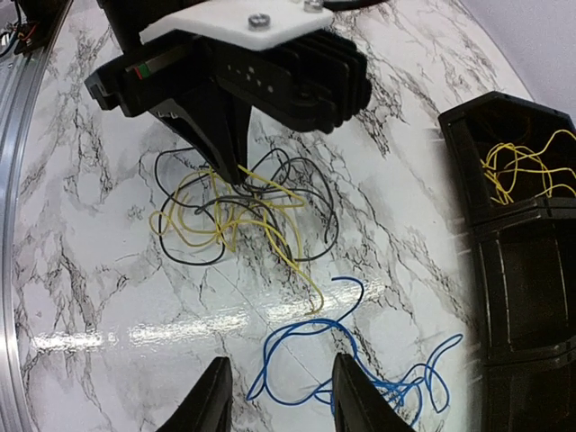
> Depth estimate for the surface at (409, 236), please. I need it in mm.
262 millimetres
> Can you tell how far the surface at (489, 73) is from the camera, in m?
0.359 metres
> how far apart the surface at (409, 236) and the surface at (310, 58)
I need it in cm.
21.8 centimetres
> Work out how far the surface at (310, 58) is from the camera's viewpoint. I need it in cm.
8.3 centimetres
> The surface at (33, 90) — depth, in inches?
11.6 inches
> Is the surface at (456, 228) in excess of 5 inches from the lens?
yes
